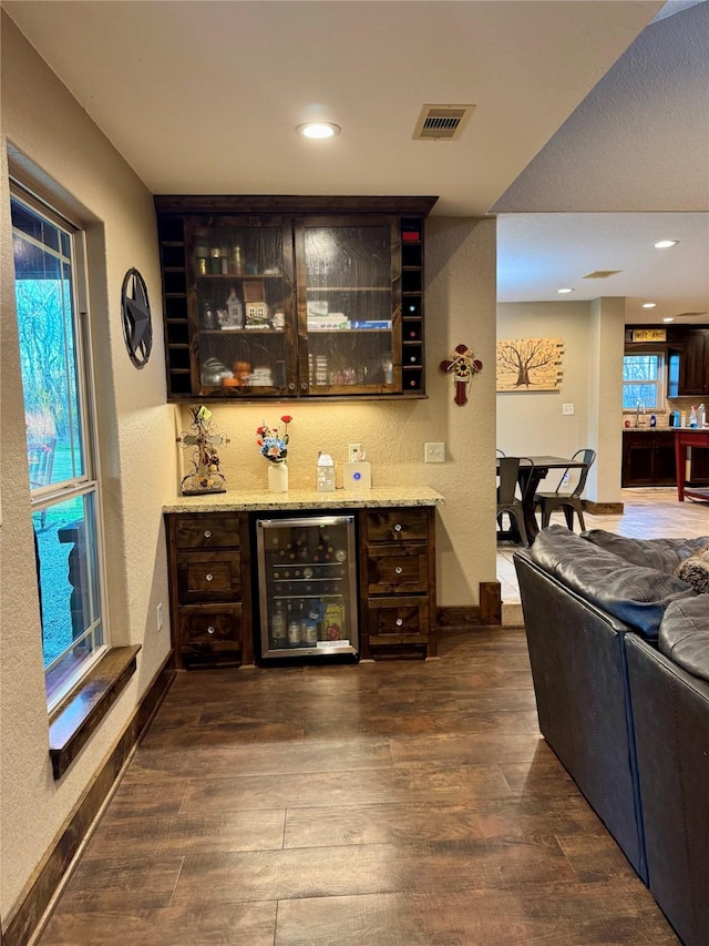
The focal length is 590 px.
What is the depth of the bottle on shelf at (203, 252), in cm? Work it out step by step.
Edge pixels: (201, 228), (203, 275)
Real size: about 25.4 cm
Size in pixels = sqrt((203 - 201)^2 + (275 - 228)^2) = 47 px
Depth = focal length * real size / size in pixels = 590 * 25.4 / 47 = 318.9 cm
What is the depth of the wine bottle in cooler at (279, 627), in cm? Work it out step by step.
Edge pixels: (278, 600), (278, 648)
Real size: about 26.2 cm
Size in pixels = 648 - 600 = 48 px
Depth = focal length * real size / size in pixels = 590 * 26.2 / 48 = 322.0 cm
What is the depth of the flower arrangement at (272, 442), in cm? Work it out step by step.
Edge pixels: (282, 415), (282, 462)
Real size: about 26.7 cm
Size in pixels = 462 - 415 = 47 px
Depth = focal length * real size / size in pixels = 590 * 26.7 / 47 = 335.2 cm
